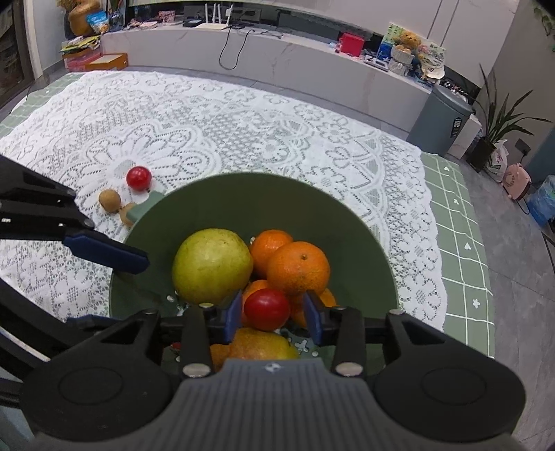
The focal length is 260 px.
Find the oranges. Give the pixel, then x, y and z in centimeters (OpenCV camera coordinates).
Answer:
(298,267), at (1.7, 2.3, 17.9)

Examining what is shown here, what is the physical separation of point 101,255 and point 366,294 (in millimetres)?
189

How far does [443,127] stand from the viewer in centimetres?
104.7

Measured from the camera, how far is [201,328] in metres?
0.082

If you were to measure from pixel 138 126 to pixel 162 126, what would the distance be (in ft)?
0.153

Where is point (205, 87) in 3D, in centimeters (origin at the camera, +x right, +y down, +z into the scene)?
(-14.1, -30.3, 46.7)

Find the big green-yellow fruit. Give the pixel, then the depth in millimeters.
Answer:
(212, 265), 186 millimeters

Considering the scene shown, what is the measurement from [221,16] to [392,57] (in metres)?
1.131

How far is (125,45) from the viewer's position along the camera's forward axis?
1327 mm

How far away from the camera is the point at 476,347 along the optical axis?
0.757 ft

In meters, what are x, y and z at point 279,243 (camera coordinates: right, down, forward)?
(0.005, 0.008, 0.220)

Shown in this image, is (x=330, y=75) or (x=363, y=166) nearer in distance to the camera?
(x=363, y=166)

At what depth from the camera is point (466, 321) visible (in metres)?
0.251

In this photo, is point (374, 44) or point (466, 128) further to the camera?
point (374, 44)

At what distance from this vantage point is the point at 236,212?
22.8 cm

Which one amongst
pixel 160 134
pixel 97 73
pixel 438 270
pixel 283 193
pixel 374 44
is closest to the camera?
pixel 283 193

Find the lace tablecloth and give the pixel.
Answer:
(243, 121)

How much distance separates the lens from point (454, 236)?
0.333 meters

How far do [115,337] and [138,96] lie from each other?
20.72 inches

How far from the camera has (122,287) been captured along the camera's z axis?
5.93 inches
